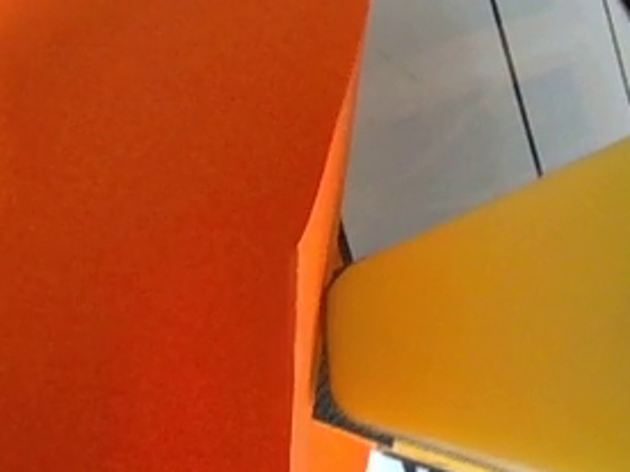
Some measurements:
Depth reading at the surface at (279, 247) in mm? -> 128 millimetres.
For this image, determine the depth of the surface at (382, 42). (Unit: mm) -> I'd estimate 189 millimetres.
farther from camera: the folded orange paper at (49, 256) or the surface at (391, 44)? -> The surface at (391, 44), I'd say.
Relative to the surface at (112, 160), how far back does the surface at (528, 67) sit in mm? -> Depth difference is 136 millimetres.
